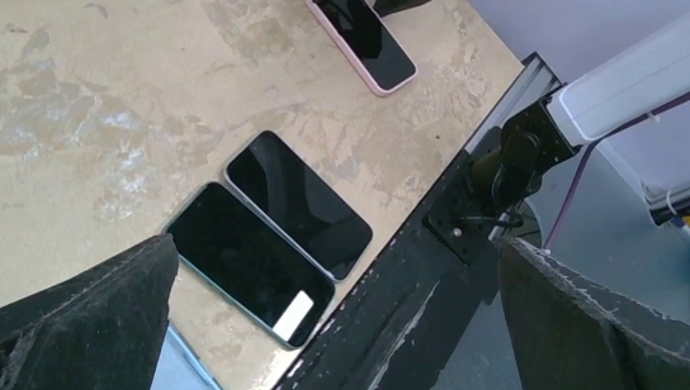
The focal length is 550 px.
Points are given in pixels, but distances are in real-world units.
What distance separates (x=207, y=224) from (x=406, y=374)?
0.711ft

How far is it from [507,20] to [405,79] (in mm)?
277

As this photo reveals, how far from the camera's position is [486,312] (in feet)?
1.846

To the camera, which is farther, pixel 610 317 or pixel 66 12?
pixel 66 12

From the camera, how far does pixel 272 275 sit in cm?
45.8

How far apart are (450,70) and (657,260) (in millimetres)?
405

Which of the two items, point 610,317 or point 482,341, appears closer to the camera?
point 610,317

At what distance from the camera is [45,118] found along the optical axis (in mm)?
418

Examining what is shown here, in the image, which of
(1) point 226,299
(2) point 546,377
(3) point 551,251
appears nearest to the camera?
(2) point 546,377

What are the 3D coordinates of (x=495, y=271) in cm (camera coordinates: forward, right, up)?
(58.9, 16.3, -8.2)

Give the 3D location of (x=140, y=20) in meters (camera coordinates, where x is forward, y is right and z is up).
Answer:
(0.490, -0.186, 0.158)

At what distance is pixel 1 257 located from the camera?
373 millimetres

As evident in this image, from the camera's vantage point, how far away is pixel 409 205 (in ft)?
1.881

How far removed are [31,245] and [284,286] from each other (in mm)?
187

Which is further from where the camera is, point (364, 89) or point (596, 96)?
point (364, 89)

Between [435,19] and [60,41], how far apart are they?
0.465 meters

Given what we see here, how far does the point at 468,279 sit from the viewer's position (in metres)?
0.567

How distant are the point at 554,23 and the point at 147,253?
773 mm

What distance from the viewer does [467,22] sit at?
2.491ft

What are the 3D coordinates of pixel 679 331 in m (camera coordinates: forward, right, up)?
(0.083, 0.052, -0.021)

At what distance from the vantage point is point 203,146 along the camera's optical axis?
0.478 m

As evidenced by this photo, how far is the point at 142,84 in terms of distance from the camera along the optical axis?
0.470 metres

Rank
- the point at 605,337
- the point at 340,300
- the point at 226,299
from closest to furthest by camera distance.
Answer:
1. the point at 605,337
2. the point at 226,299
3. the point at 340,300
